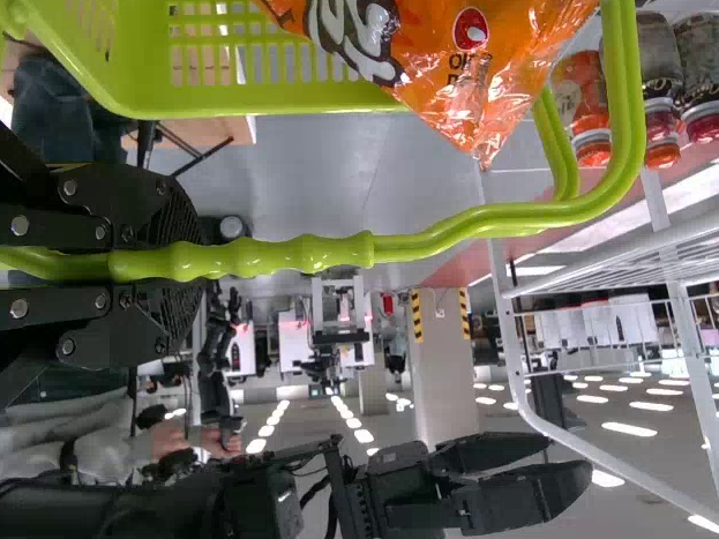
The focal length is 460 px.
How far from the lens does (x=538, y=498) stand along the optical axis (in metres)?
0.273

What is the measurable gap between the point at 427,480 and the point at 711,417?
463 mm

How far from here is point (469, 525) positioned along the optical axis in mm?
283

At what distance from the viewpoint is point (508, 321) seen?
561mm

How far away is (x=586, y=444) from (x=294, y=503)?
37.4cm

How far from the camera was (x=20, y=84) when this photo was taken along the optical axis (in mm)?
1179

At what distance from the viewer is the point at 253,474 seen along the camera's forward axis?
34.6 cm

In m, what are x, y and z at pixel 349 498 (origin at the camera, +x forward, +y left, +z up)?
(0.333, 0.008, -0.168)

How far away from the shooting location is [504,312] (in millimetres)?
565

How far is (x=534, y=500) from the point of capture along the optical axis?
27.3 centimetres

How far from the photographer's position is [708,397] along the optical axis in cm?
56.5

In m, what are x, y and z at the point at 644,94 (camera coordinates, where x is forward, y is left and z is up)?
(0.464, -0.295, 0.182)

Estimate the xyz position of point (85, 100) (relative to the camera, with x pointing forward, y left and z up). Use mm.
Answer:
(1291, 791, 488)

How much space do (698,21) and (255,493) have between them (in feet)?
2.095

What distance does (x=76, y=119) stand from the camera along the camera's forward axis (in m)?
1.253
